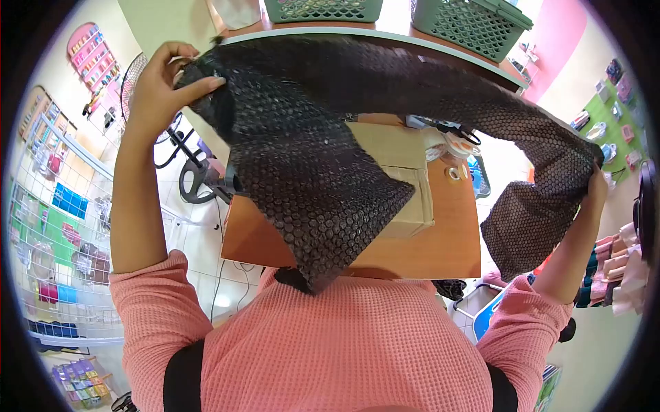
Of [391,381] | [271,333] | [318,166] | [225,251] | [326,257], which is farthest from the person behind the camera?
[225,251]

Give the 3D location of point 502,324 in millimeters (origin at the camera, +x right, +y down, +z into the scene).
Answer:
(301, 197, 240)

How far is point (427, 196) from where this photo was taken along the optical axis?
34.5 cm

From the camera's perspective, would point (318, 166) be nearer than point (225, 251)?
Yes

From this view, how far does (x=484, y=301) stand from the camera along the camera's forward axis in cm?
95.4

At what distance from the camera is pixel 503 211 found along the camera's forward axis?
0.443 meters

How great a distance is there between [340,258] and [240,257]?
261mm

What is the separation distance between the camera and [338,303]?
0.256 metres

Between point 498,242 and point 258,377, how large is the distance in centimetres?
65.2

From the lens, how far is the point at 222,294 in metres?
1.017

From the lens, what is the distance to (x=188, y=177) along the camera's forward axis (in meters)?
1.251

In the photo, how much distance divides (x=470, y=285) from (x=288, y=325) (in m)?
1.305

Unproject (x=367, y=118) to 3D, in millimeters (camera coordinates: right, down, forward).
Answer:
(104, -271, 558)

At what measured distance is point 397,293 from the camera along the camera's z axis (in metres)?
0.275

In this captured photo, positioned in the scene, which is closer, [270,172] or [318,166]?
[270,172]

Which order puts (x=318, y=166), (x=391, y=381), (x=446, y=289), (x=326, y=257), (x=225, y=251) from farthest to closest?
1. (x=446, y=289)
2. (x=225, y=251)
3. (x=318, y=166)
4. (x=326, y=257)
5. (x=391, y=381)

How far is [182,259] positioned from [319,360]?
27.9 centimetres

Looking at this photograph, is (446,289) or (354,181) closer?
(354,181)

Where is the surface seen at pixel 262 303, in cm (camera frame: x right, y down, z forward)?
(-8.7, 11.4, 24.1)

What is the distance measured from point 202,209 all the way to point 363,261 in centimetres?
116.0

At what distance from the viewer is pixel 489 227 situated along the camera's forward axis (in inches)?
19.83

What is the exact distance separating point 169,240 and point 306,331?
1.105m

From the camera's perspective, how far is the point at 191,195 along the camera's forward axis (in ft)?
3.982
